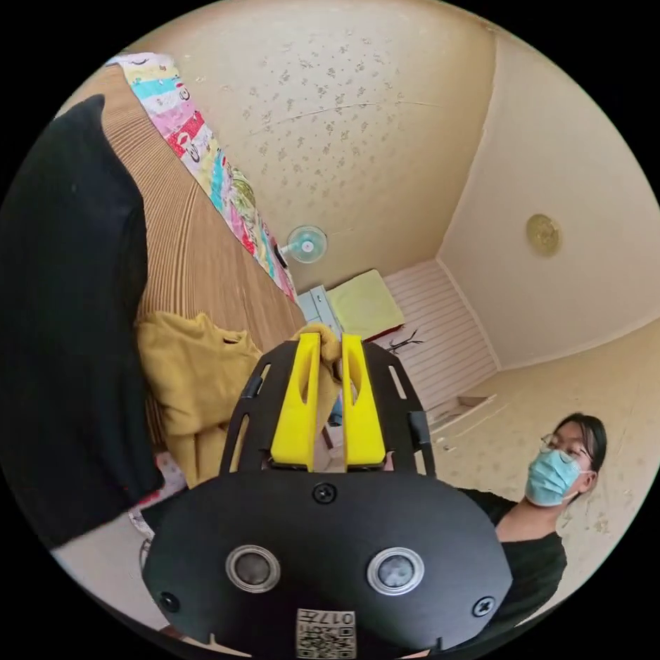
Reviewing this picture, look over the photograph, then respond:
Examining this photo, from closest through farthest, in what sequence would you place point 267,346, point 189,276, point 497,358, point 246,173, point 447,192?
point 189,276, point 267,346, point 246,173, point 447,192, point 497,358

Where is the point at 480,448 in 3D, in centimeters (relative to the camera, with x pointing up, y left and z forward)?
(-85.2, -109.5, 102.9)

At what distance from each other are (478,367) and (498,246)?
78.94 inches

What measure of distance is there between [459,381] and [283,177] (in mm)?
3622

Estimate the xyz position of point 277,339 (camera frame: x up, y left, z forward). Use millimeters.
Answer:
(-46, 261, 967)

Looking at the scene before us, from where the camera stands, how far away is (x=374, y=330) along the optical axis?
2.905m

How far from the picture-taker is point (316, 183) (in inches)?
61.20

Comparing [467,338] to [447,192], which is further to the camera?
[467,338]

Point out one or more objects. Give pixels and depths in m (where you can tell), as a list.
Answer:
- black garment (63, 311)
- mask (556, 480)
- brown long sleeve (193, 378)
- ribbed brown mat (197, 255): 0.499 m
- fan (306, 244): 1.811 m

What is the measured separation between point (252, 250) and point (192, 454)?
1.160 meters

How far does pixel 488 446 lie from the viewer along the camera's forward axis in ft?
3.245

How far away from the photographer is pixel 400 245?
2830mm

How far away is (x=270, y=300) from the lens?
110.7 cm

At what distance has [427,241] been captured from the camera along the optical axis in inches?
115.15

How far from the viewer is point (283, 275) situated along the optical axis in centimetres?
173.4

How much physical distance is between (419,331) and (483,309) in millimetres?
1228

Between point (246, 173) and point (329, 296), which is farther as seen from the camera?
point (329, 296)

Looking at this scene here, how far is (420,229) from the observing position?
8.505ft
